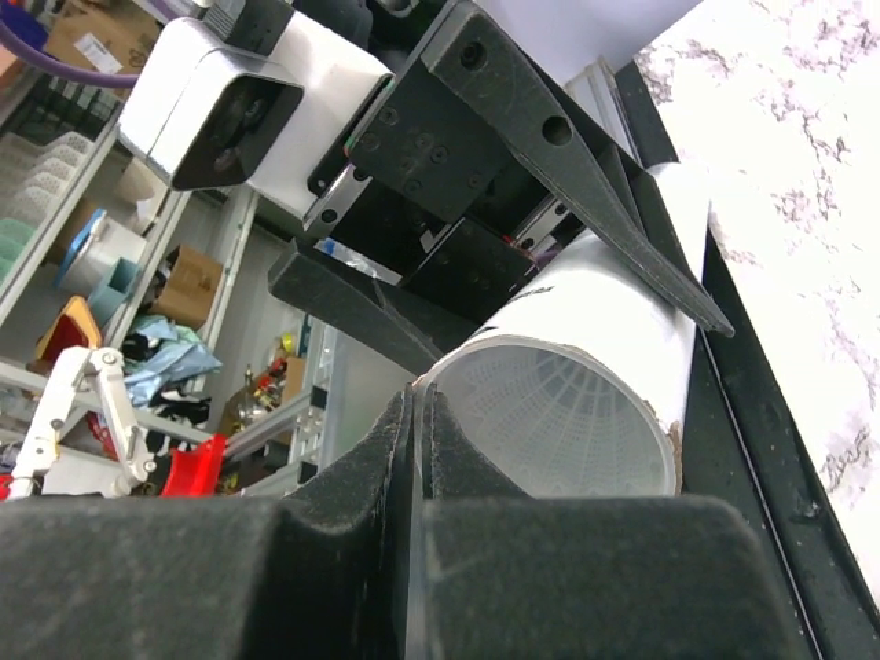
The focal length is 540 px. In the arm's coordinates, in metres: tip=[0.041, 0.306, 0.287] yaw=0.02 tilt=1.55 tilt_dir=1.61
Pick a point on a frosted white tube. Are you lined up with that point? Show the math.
Frosted white tube: at (567, 388)
Going straight down, the gripper lands at: (488, 438)
Gap right in the picture ≈ 0.019 m
Gap up in the picture ≈ 0.018 m
Picture right, in the arm's axes = (cos(yaw), sin(yaw)) = (cos(0.02), sin(0.02)) = (1.000, 0.020)
Picture up, in the arm's axes = (-sin(yaw), cos(yaw)) = (-0.020, 1.000)
Move = gap right * picture right + gap up * picture up = 0.019 * (1.000, 0.020) + 0.018 * (-0.020, 1.000) = (0.019, 0.018) m
Target = tip + move = (0.041, 0.306) + (0.019, 0.018) = (0.060, 0.324) m
Length of the move = sqrt(0.019^2 + 0.018^2) = 0.026 m
Lined up (within 0.02 m)? 0.026 >= 0.02, so no
